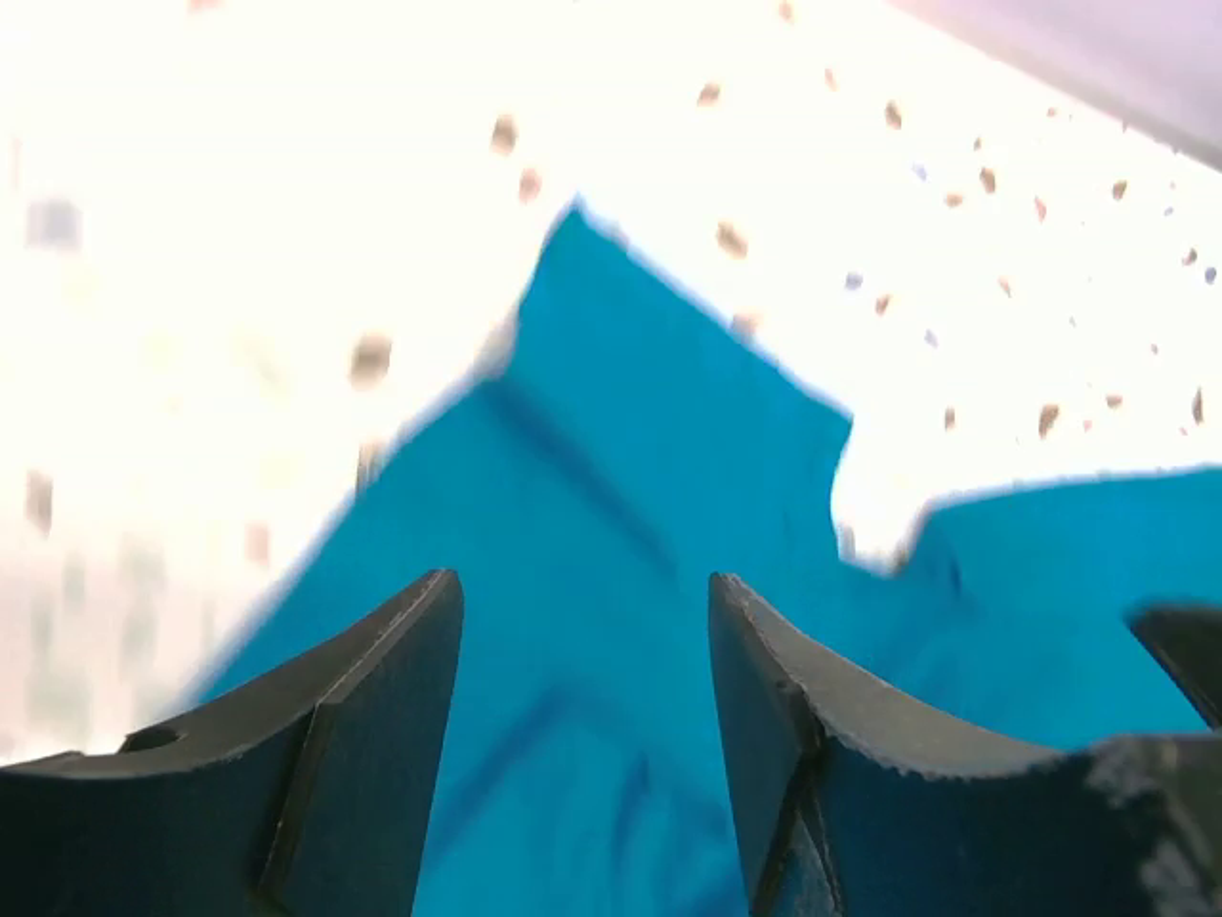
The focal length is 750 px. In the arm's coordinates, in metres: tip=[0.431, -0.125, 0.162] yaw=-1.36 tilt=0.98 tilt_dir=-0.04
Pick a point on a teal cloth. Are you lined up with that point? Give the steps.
Teal cloth: pixel (638, 457)
Where the gripper would land if lowered straight down: (461, 561)
Error right in the picture ≈ 0.075 m
Error up in the picture ≈ 0.043 m
Picture right, in the arm's axes = (cos(yaw), sin(yaw)) = (cos(-1.36), sin(-1.36)) = (0.209, -0.978)
Picture up, in the arm's axes = (-sin(yaw), cos(yaw)) = (0.978, 0.209)
Move = error right × picture right + error up × picture up = 0.075 × (0.209, -0.978) + 0.043 × (0.978, 0.209) = (0.058, -0.064) m
Goal = tip + move = (0.431, -0.125) + (0.058, -0.064) = (0.489, -0.189) m
Distance to move = √(0.058² + (-0.064)²) = 0.086 m
Lined up (within 0.02 m)? 0.086 ≥ 0.02, so no
